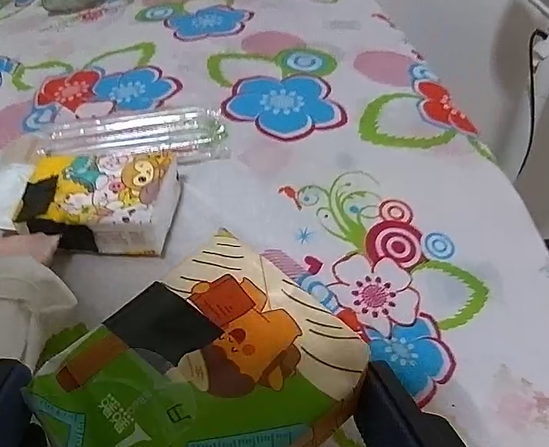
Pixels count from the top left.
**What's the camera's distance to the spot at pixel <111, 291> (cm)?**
Approximately 19.7 centimetres.

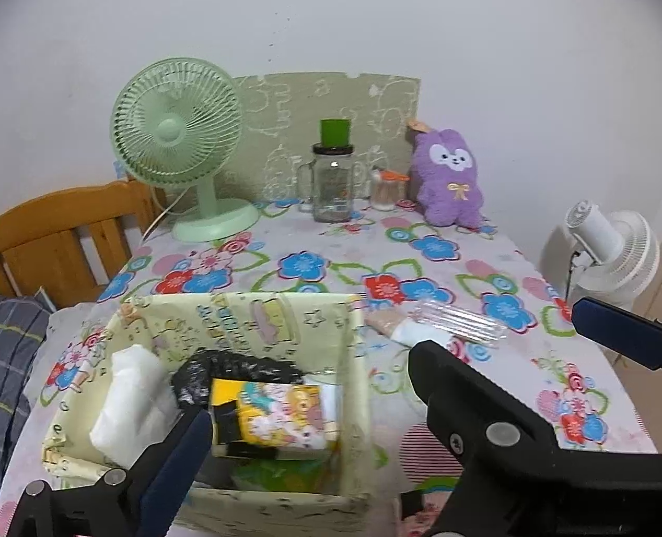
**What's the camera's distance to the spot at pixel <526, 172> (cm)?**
Approximately 68.2 centimetres.

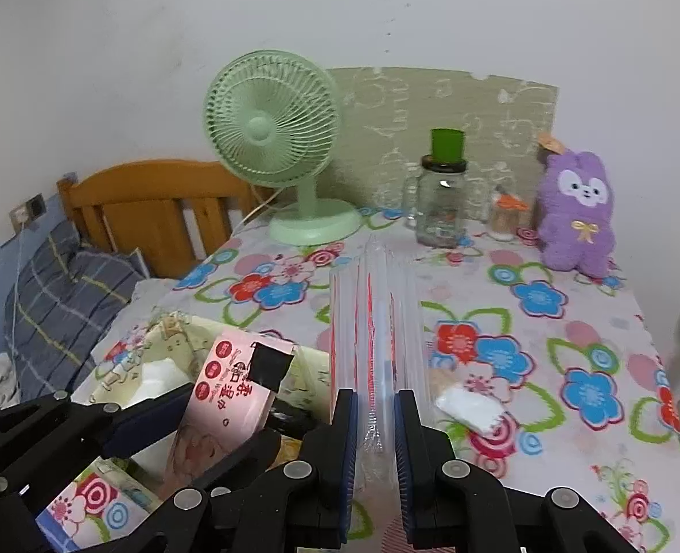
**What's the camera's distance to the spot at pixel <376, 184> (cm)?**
Approximately 69.0 centimetres.

